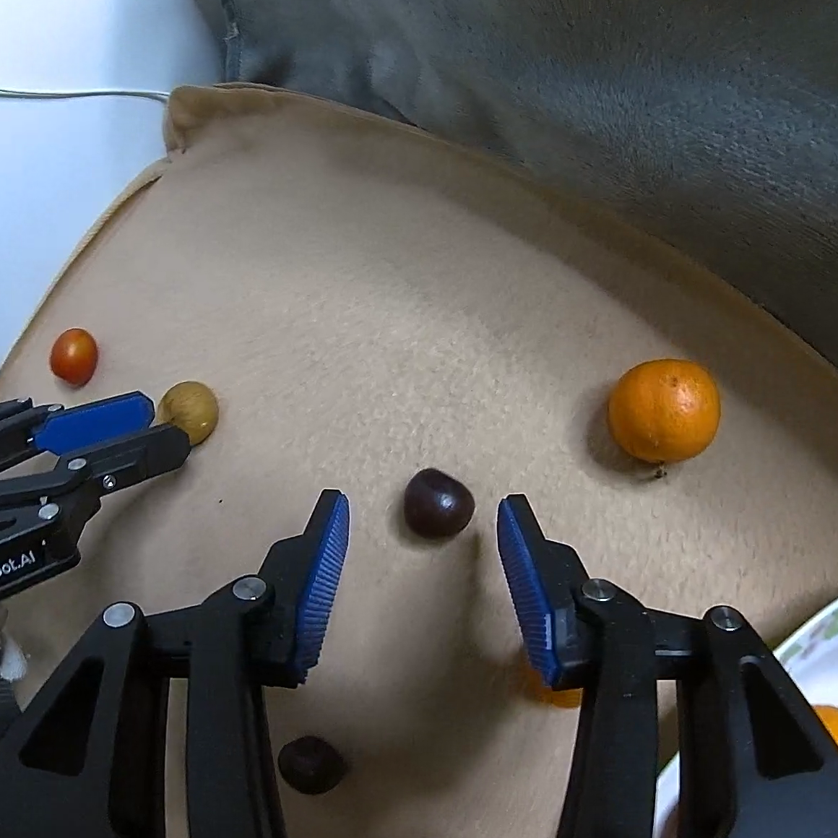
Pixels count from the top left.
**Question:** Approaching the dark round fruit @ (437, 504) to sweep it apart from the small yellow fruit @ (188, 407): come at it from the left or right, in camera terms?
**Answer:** left

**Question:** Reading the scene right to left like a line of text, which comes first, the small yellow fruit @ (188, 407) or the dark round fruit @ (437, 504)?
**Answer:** the dark round fruit

